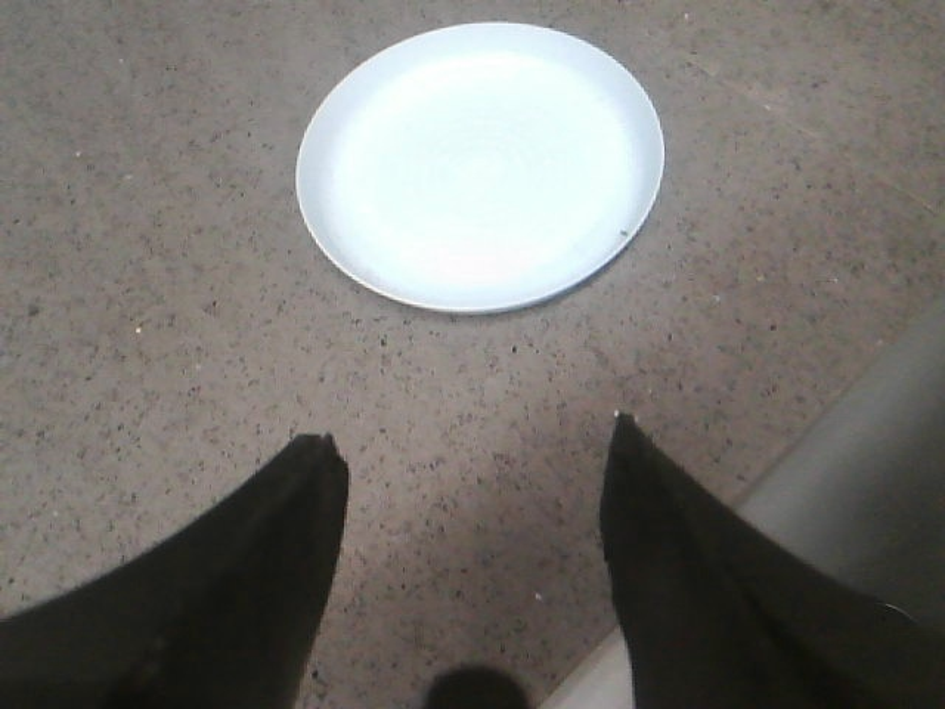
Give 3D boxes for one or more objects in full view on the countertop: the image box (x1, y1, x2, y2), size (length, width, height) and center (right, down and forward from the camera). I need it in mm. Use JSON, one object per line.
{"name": "white plate", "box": [297, 22, 663, 313], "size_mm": [175, 171, 17], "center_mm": [2, -99, 368]}

